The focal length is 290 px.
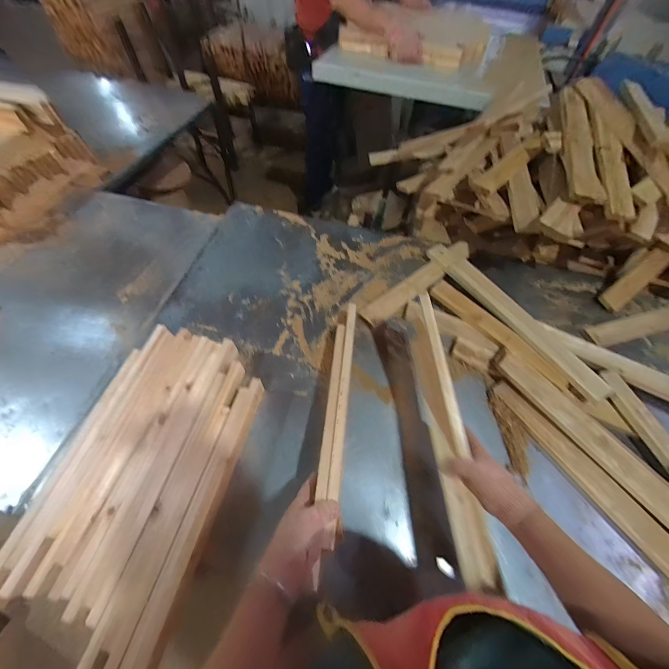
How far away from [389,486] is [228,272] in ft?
2.462

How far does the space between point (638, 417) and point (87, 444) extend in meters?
1.232

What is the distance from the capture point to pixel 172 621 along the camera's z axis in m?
0.462

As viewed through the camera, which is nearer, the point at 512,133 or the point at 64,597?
the point at 64,597

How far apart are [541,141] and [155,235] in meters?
1.352

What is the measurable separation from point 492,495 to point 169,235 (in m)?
1.149

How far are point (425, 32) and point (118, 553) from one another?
1.972 metres

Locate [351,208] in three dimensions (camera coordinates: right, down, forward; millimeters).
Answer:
(140, -1037, 2388)

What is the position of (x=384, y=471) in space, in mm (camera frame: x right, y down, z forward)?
(109, 303, 641)

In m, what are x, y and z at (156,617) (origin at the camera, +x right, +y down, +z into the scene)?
(-0.281, 0.446, 0.459)

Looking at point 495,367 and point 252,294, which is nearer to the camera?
point 495,367

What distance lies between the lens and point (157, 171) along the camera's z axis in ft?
5.736

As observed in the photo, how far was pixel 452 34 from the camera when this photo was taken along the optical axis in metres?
1.292

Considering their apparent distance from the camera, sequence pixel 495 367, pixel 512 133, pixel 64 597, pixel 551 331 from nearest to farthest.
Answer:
pixel 64 597, pixel 495 367, pixel 551 331, pixel 512 133

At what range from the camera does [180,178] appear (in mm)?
1920

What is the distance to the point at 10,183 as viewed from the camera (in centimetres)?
94.0

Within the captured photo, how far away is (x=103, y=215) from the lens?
1.038 m

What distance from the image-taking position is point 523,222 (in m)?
0.836

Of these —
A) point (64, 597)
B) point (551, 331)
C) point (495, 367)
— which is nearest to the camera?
point (64, 597)

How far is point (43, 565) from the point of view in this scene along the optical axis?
0.474 m

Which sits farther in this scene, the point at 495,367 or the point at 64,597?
the point at 495,367

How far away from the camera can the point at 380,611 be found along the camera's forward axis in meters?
0.513

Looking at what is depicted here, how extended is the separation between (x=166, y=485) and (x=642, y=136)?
1525 millimetres
